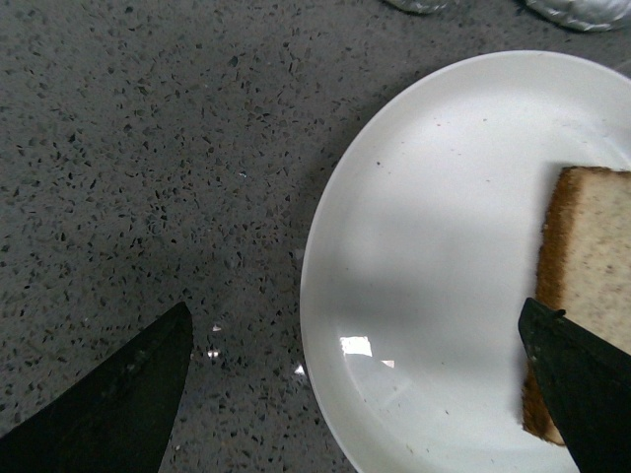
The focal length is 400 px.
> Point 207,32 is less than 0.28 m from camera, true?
Yes.
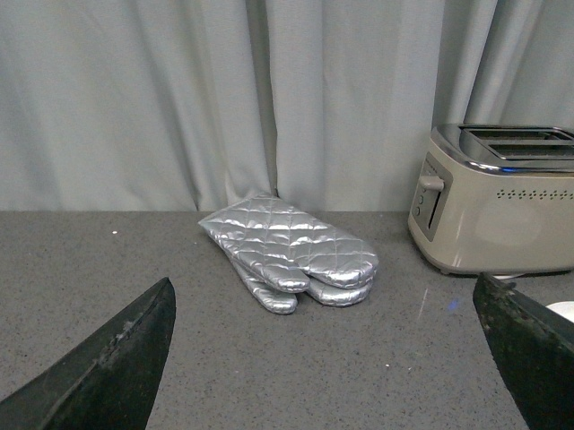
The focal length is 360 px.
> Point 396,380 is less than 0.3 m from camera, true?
No.
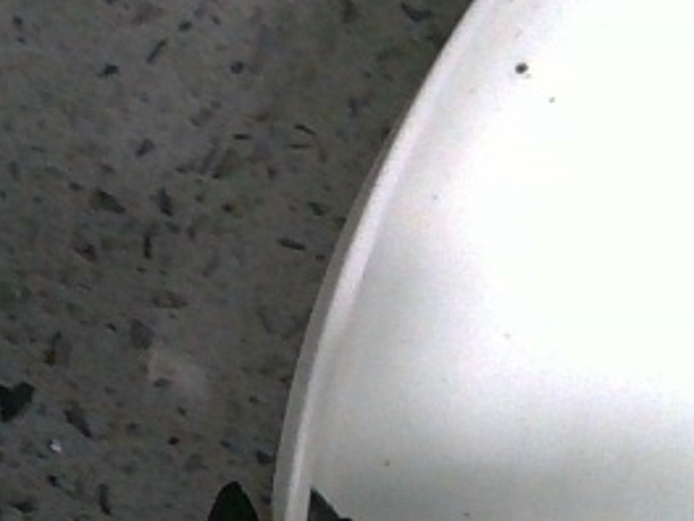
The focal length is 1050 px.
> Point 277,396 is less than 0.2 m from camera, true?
Yes.
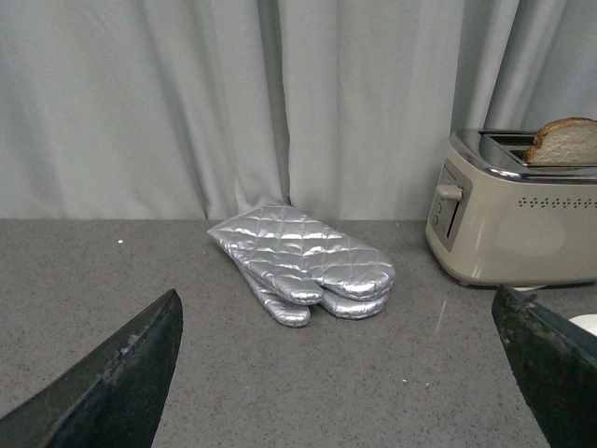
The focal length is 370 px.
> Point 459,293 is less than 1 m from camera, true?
Yes.
